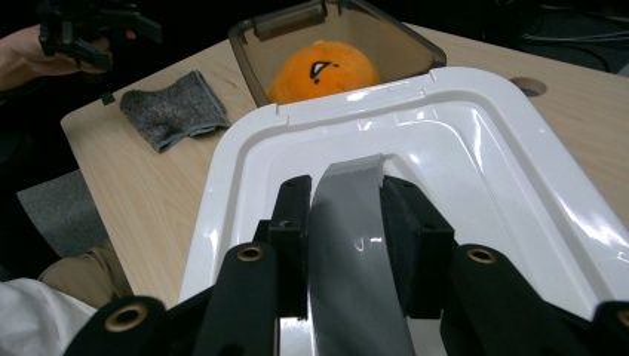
What depth does the camera see the spot at <249, 195> at? (in centimeters) Answer in JSON.
Answer: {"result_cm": 16.6}
how far is the spot at <438, 165> from the cloth at <174, 107> in real life
(in centimeters) Answer in JSON.
Answer: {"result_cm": 40.5}
Depth estimate for the spot at <175, 221>, please. (in centimeters) Answer in JSON.
Answer: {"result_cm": 36.2}
Which of the grey handle strip at <349, 193> and the cloth at <174, 107> is at the front, depth-wise? Answer in JSON.
Answer: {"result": "grey handle strip"}
Guess how far the spot at <494, 244> is from the lens. (in centimeters) Answer in JSON.
Answer: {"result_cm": 11.7}
Taking 61cm as the threshold, is the spot at <202, 131> beyond it from the camera? Answer in JSON.
Answer: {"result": false}
So which is further, the spot at <438, 165> or the spot at <86, 318>? Answer in JSON.
Answer: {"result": "spot at <86, 318>"}
Distance of the grey handle strip at <349, 193> relative to the spot at <494, 244>? (in centimeters) Answer in JSON.
Answer: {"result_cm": 6.5}
